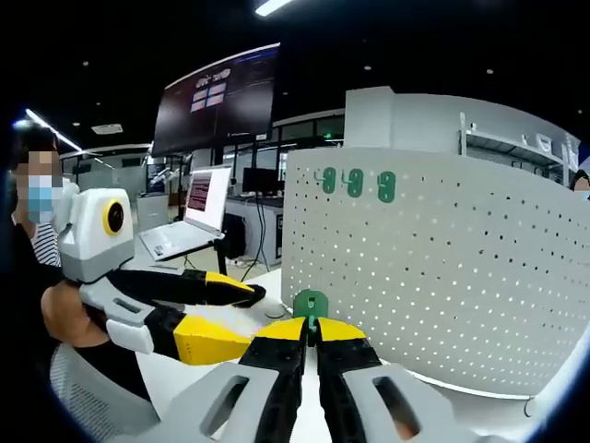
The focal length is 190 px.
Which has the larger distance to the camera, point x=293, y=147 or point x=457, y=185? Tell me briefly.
Farther: point x=293, y=147

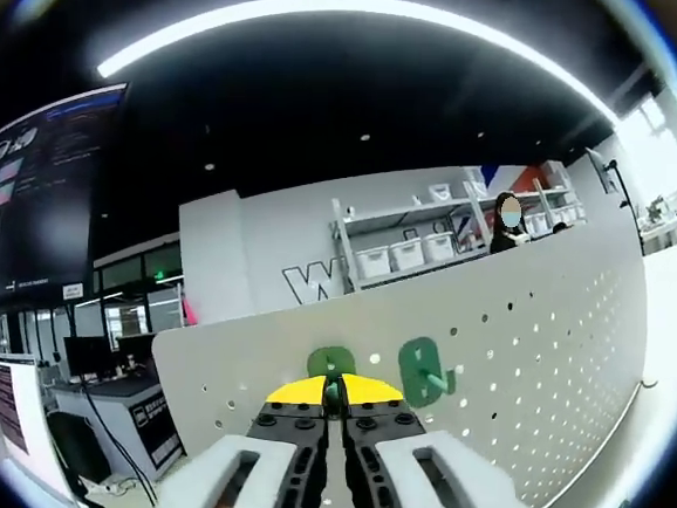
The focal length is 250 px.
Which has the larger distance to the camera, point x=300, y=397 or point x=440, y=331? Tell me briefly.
Farther: point x=440, y=331

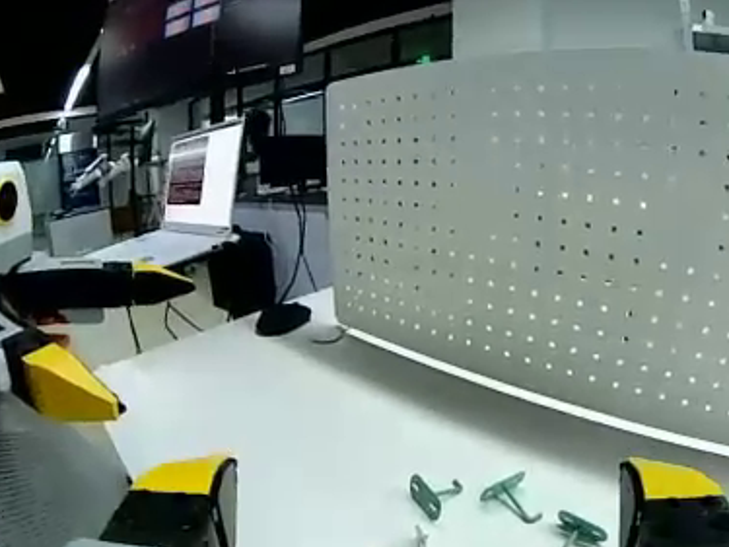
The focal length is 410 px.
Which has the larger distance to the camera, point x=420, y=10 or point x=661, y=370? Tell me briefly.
Farther: point x=420, y=10

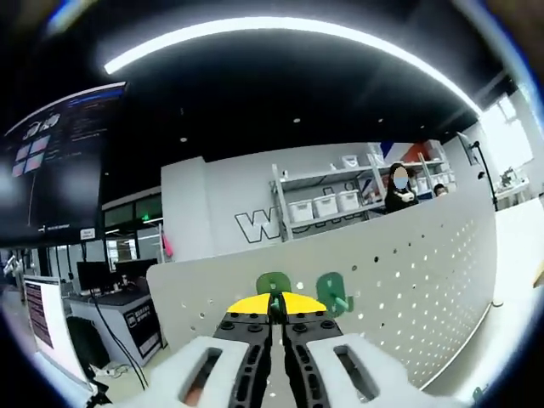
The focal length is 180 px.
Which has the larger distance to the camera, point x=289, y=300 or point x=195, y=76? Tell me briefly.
Farther: point x=195, y=76

